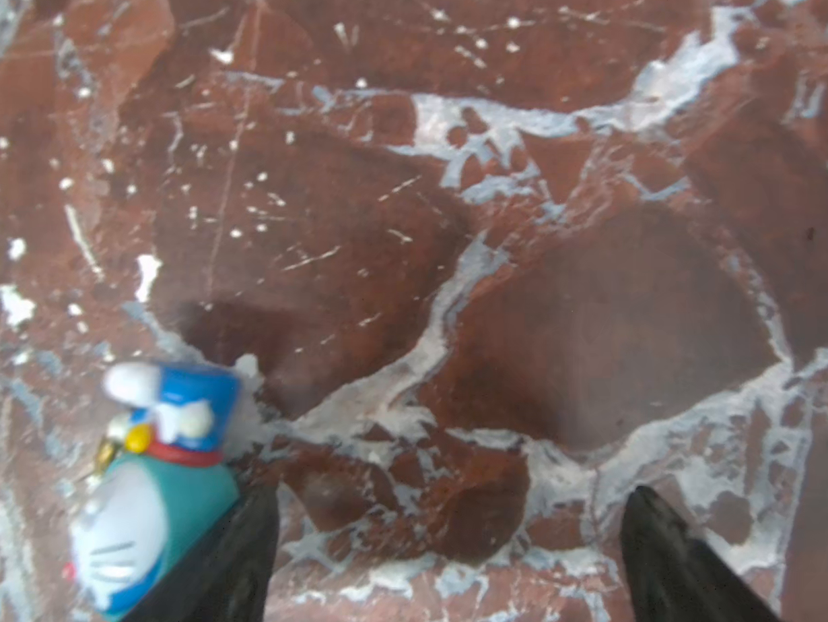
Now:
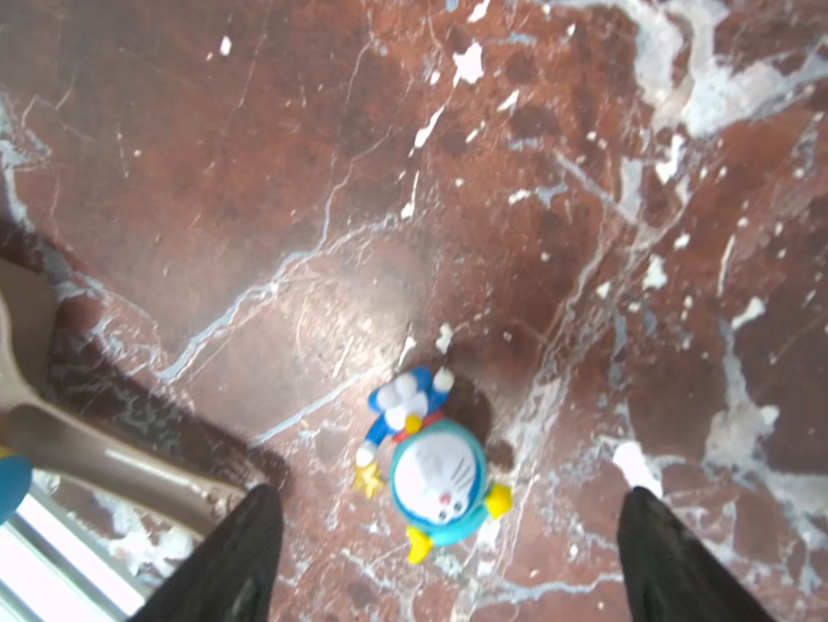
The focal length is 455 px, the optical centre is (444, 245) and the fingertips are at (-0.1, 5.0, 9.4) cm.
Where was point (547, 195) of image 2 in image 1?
out of view
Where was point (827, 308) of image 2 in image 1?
[218, 213]
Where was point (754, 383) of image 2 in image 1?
[208, 344]
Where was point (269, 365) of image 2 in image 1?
out of view
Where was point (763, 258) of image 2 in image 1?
[116, 207]
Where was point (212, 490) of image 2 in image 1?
out of view
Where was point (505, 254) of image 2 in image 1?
out of view
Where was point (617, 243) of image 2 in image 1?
out of view
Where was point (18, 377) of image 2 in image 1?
out of view
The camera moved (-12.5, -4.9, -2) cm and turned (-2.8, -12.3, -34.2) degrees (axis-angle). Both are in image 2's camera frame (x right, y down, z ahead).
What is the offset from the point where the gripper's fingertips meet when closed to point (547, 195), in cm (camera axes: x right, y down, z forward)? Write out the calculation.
In image 1: out of view, so can't triangulate
Depth ≈ 14.0 cm
Right of the camera = (x − centre x) × depth ÷ focal length = (547 − 444) × 14.0 ÷ 455 = 3.2 cm
Down from the camera = (y − centre y) × depth ÷ focal length = (195 − 245) × 14.0 ÷ 455 = -1.5 cm
Offset = (right, down, depth) − fingertips = (3.2, -1.5, 14.0) − (-0.1, 5.0, 9.4) = (3.3, -6.5, 4.6) cm
Is that point where the fingertips would close? no
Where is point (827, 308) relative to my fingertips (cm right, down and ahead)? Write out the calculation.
In image 1: (218, 213)
Lens distortion: small
With the camera's turn undone = (218, 213) rotated by (2.8, 12.3, 34.2) degrees = (381, 107)
Shift in x = 381 − 827 = -446 px
Pixels from centre = 381 − 444 = -63 px
Depth = (focal length × move right − pixels from centre × move ahead) ÷ shift = (455 × (-12.5) − (-63) × (-2)) ÷ (-446) = (-5687.5 − 126) ÷ (-446) = -5813.5 ÷ (-446) = 13.0 cm
Right of the camera = (x − centre x) × depth ÷ focal length = (827 − 444) × 13.0 ÷ 455 = 10.9 cm
Down from the camera = (y − centre y) × depth ÷ focal length = (308 − 245) × 13.0 ÷ 455 = 1.8 cm
Offset = (right, down, depth) − fingertips = (10.9, 1.8, 13.0) − (-0.1, 5.0, 9.4) = (11.0, -3.2, 3.6) cm
Is that point where the fingertips would close? no
